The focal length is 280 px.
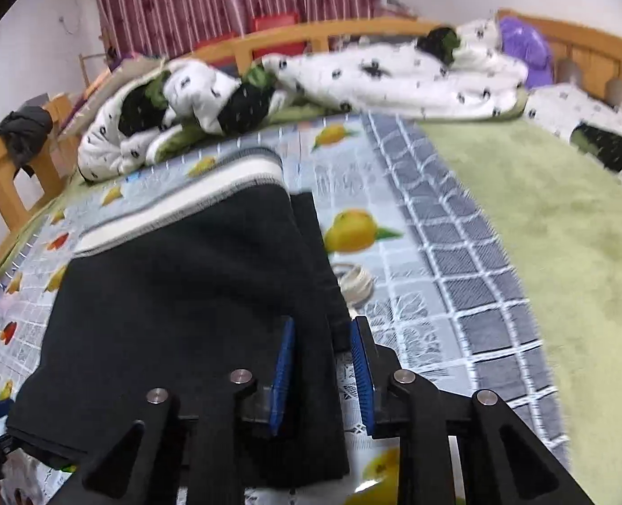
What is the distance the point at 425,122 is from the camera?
1.630 ft

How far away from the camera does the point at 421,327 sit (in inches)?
6.96

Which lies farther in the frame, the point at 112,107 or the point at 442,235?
the point at 112,107

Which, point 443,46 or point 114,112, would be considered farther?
point 443,46

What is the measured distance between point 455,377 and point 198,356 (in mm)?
161

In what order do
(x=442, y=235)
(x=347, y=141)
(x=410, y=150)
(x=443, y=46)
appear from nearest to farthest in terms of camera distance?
(x=442, y=235), (x=410, y=150), (x=347, y=141), (x=443, y=46)

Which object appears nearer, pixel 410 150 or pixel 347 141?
pixel 410 150

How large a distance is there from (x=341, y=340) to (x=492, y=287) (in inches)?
5.21

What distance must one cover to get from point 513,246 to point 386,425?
236mm

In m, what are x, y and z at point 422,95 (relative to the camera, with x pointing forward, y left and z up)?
(0.499, -0.240, 0.346)

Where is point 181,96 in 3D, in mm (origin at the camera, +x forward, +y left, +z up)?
(466, 275, 326)

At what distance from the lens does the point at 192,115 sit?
0.537 m

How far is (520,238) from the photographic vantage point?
0.220m

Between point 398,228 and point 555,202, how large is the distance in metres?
0.239

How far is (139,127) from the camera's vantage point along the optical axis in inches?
20.50

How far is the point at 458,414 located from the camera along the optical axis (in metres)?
0.063

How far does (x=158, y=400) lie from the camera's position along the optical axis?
6.3 centimetres

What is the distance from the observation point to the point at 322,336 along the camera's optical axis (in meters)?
0.144

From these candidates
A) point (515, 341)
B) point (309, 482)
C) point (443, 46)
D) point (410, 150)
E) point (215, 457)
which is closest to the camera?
point (215, 457)

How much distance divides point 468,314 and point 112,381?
0.864 ft

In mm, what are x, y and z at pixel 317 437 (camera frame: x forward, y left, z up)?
(112, -2, -89)

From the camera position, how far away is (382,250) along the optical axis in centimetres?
24.5

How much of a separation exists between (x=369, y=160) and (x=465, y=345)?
0.941 feet
